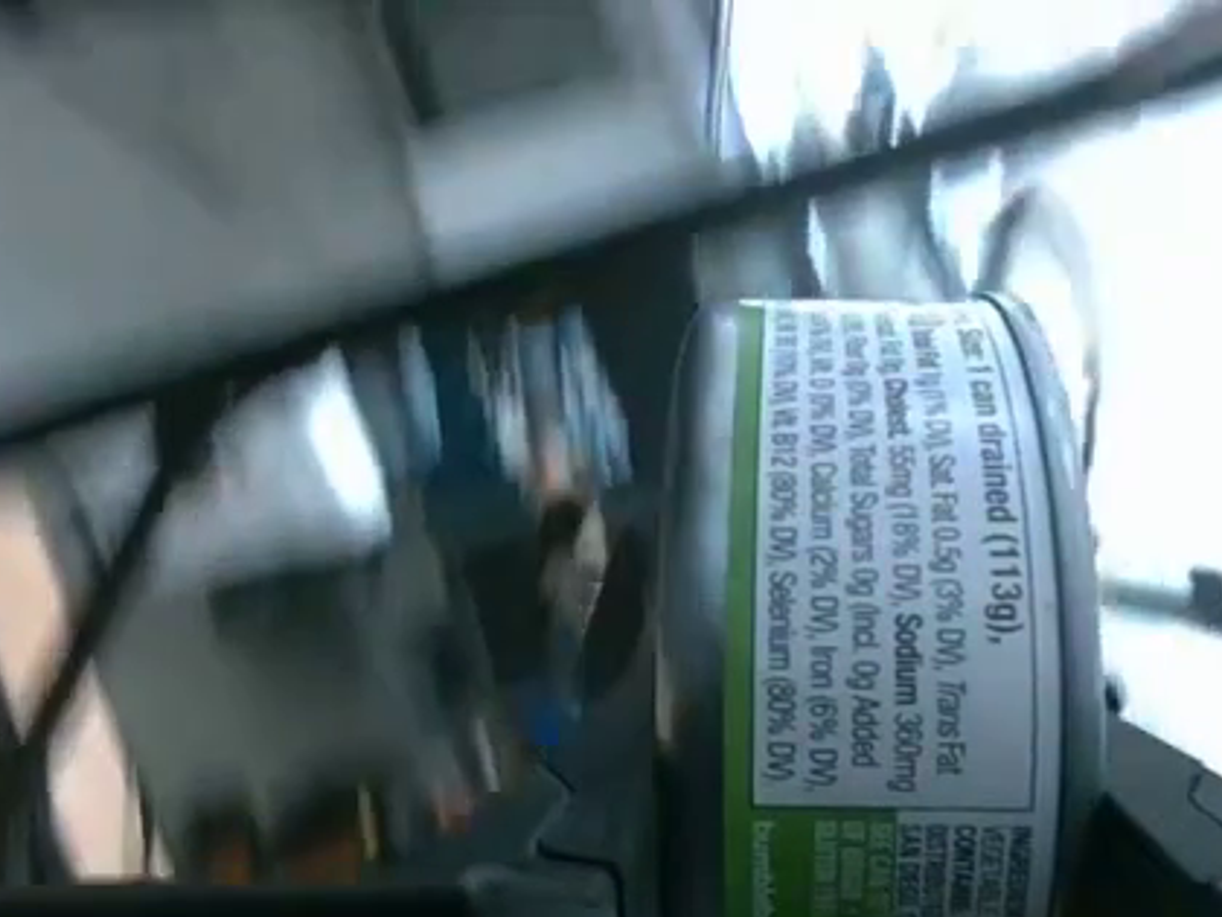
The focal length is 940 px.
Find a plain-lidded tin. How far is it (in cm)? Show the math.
Location: (883, 714)
Endpoints: (659, 672), (1098, 672)
Span in the image = 1098 - 659 = 439 px
True span: about 3.4 cm
Distance = focal length * true span / span in the image = 940 * 3.4 / 439 = 7.3 cm
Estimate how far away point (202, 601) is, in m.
2.611
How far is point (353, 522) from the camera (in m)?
2.258
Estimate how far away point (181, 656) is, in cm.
249.5
